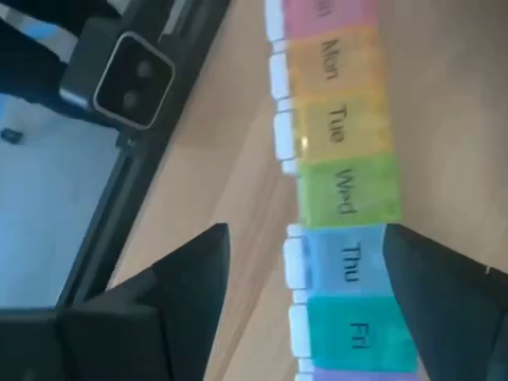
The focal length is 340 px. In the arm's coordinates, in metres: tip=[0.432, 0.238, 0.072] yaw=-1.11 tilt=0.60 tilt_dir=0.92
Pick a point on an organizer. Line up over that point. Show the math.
Organizer: at (352, 344)
Spot straight below the gripper: (330, 247)
Gap right in the picture ≈ 0.008 m
Gap up in the picture ≈ -0.043 m
Picture right, in the arm's axes = (cos(yaw), sin(yaw)) = (cos(-1.11), sin(-1.11)) = (0.445, -0.896)
Picture up, in the arm's axes = (-sin(yaw), cos(yaw)) = (0.896, 0.445)
Move = gap right × picture right + gap up × picture up = 0.008 × (0.445, -0.896) + (-0.043) × (0.896, 0.445) = (-0.035, -0.026) m
Goal = tip + move = (0.432, 0.238) + (-0.035, -0.026) = (0.397, 0.212) m
Distance to move = √((-0.035)² + (-0.026)²) = 0.044 m
Lined up to begin with (within 0.02 m)? 0.044 ≥ 0.02, so no
